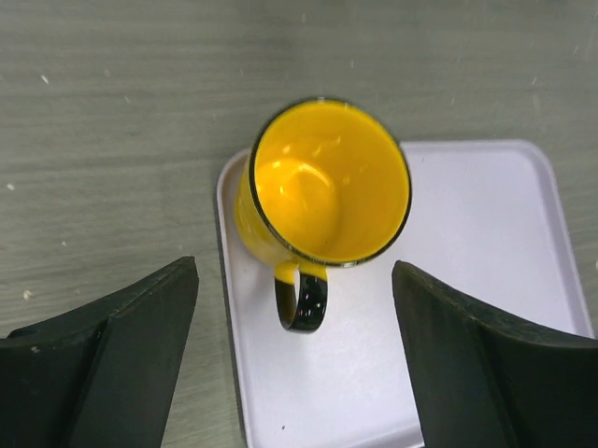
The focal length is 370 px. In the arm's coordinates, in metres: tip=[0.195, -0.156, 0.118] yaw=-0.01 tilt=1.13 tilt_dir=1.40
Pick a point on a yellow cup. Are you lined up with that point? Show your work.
Yellow cup: at (322, 201)
Spot straight below the gripper: (244, 282)
Gap right in the picture ≈ 0.047 m
Gap up in the picture ≈ 0.056 m
Picture right, in the arm's axes = (cos(yaw), sin(yaw)) = (cos(-0.01), sin(-0.01)) = (1.000, -0.010)
Picture up, in the arm's axes = (-sin(yaw), cos(yaw)) = (0.010, 1.000)
Move = gap right × picture right + gap up × picture up = 0.047 × (1.000, -0.010) + 0.056 × (0.010, 1.000) = (0.048, 0.056) m
New position = tip + move = (0.195, -0.156) + (0.048, 0.056) = (0.243, -0.100) m
Distance to move = √(0.048² + 0.056²) = 0.074 m
Lined up (within 0.02 m)? 0.074 ≥ 0.02, so no
